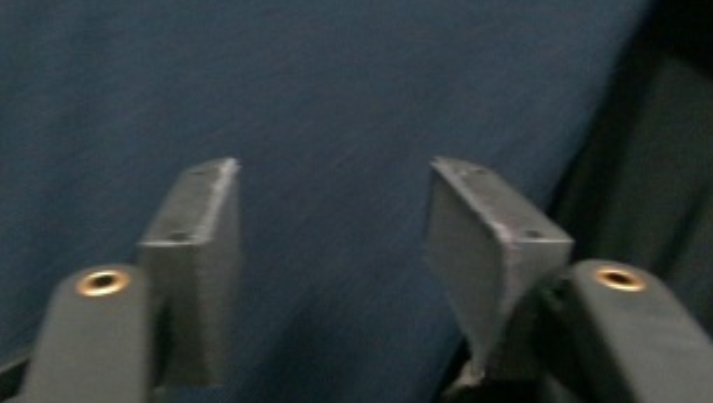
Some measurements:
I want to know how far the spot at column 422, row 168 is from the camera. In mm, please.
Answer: 193 millimetres.
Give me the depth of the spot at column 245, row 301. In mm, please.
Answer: 148 millimetres.
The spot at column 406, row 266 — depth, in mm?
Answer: 169 millimetres.
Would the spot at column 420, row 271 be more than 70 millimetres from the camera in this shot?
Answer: Yes.
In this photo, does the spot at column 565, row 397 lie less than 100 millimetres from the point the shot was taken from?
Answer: Yes.
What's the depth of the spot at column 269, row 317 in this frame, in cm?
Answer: 14.8 centimetres.
